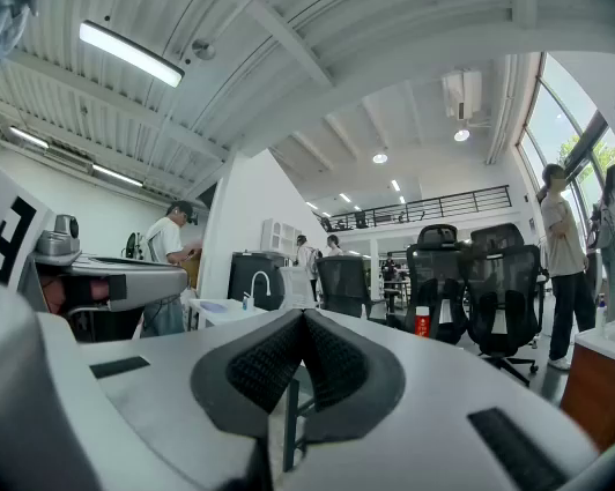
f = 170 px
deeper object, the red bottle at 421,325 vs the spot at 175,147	The spot at 175,147.
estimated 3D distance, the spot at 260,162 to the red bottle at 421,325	3.8 m.
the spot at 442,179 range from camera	4.6 m.
